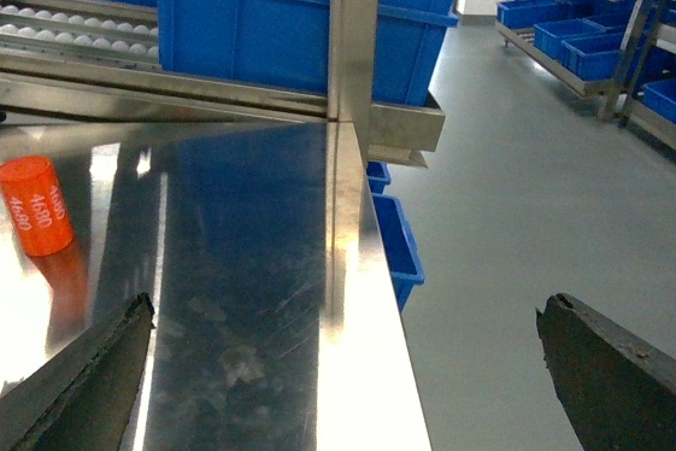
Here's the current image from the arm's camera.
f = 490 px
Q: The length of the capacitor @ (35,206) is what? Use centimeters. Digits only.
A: 9.3
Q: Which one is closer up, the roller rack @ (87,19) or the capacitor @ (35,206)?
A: capacitor
